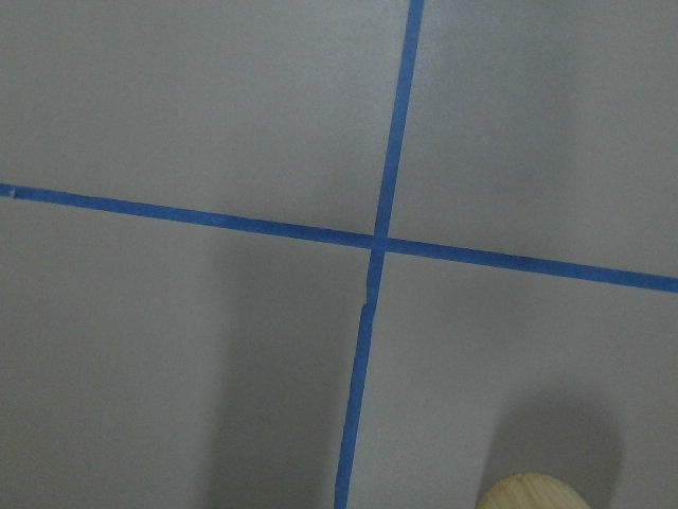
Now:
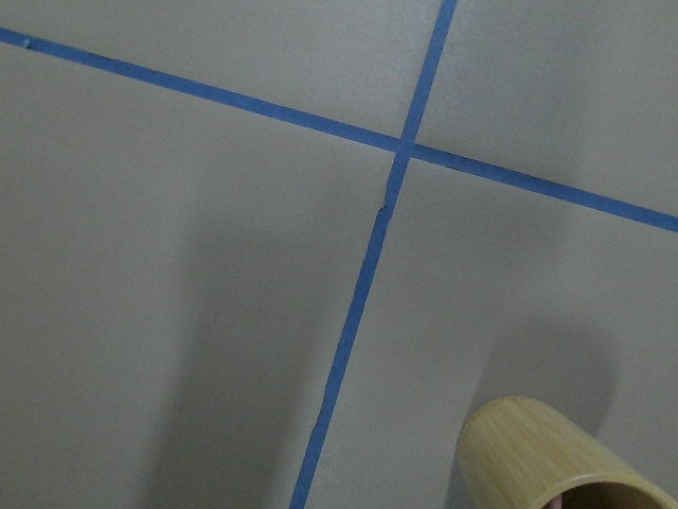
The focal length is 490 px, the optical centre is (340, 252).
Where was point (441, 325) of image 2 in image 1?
[439, 412]
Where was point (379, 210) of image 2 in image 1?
[363, 307]
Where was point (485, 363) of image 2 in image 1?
[488, 445]
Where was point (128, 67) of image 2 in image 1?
[109, 202]
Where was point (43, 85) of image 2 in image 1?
[33, 229]
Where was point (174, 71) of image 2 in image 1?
[151, 200]
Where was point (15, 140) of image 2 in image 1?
[14, 285]
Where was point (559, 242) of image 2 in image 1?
[544, 316]
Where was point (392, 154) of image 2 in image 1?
[367, 251]
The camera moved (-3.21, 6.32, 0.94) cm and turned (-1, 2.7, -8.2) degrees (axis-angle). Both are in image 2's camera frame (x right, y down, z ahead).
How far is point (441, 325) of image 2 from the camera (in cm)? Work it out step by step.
In image 1: (439, 412)
Lens distortion: small
Without the rotation = (439, 412) rotated by (1, -2.7, 8.2) degrees = (392, 412)
Parallax in y = 412 - 325 = 87 px
Pixels from centre = 412 - 252 = 160 px
Depth = (focal length · move down - pixels from centre · move ahead) / parallax = (490 · 6.32 - 160 · 0.94) / 87 = (3096.8 - 150.4) / 87 = 2946.4 / 87 = 33.9 cm
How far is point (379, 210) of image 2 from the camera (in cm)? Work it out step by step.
In image 1: (363, 307)
Lens distortion: small
Without the rotation = (363, 307) rotated by (1, -2.7, 8.2) degrees = (333, 299)
Parallax in y = 299 - 210 = 89 px
Pixels from centre = 299 - 252 = 47 px
Depth = (focal length · move down - pixels from centre · move ahead) / parallax = (490 · 6.32 - 47 · 0.94) / 89 = (3096.8 - 44.18) / 89 = 3052.62 / 89 = 34.3 cm
